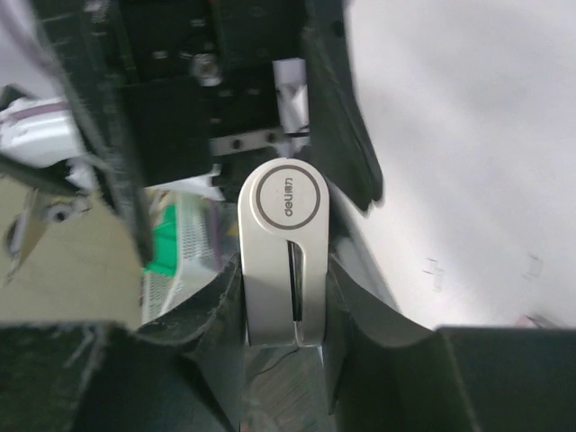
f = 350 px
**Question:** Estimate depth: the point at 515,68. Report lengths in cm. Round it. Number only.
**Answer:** 29

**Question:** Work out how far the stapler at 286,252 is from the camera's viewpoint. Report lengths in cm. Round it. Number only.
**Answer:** 12

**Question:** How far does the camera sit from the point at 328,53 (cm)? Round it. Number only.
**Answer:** 15

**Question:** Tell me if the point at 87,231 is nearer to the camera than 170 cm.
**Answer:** nope

